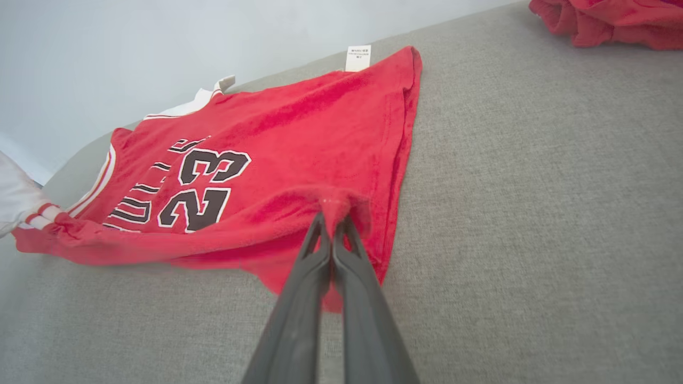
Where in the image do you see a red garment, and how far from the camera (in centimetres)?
(613, 21), 18 centimetres
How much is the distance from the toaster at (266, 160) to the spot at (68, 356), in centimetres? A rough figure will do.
not in the image
